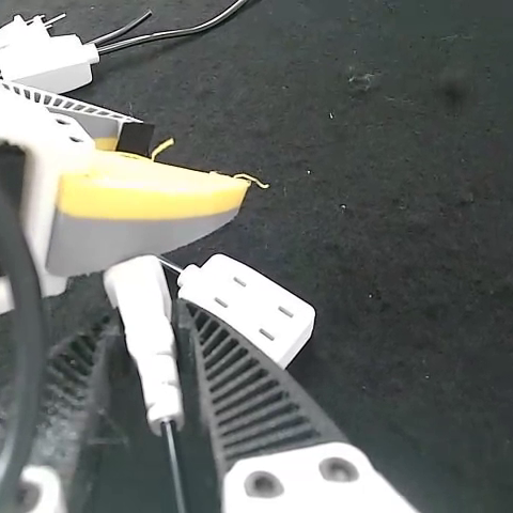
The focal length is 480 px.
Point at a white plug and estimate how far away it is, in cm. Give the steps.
Position in the image: (142, 294)
Edges: (128, 261), (181, 425)
Size in pixels = sqrt((181 - 128)^2 + (425 - 261)^2) = 172 px
True size: about 4.1 cm
Distance = focal length * true size / size in pixels = 480 * 4.1 / 172 = 11.4 cm
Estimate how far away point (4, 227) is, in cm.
7.4
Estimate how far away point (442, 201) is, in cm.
22.5
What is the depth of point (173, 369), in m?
0.113
